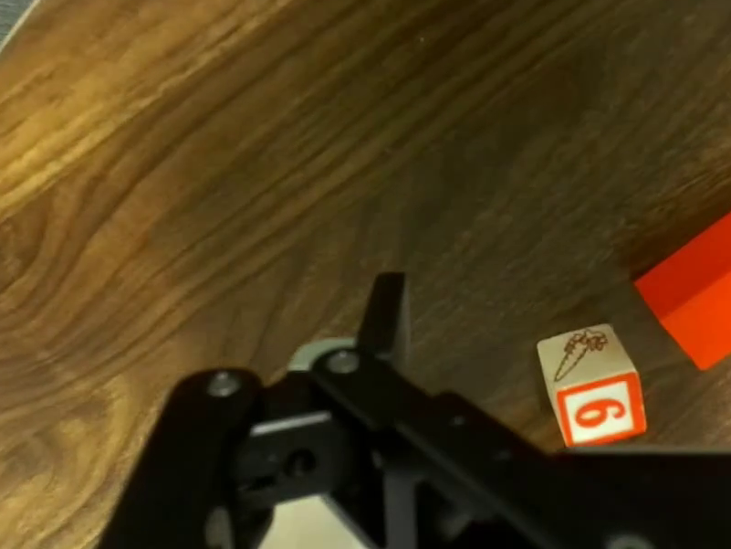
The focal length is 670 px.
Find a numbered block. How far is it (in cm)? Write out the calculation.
Pixel: (590, 374)
Edges: (550, 398), (637, 373)
Span in pixels = sqrt((637 - 550)**2 + (398 - 373)**2) = 91 px
Real span ~ 3.2 cm
Distance from the camera = focal length * real span / span in pixels = 670 * 3.2 / 91 = 23.6 cm
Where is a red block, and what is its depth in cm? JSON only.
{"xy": [704, 290], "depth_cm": 22.5}
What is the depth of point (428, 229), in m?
0.24
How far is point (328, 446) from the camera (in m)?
0.12
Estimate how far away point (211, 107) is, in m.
0.21
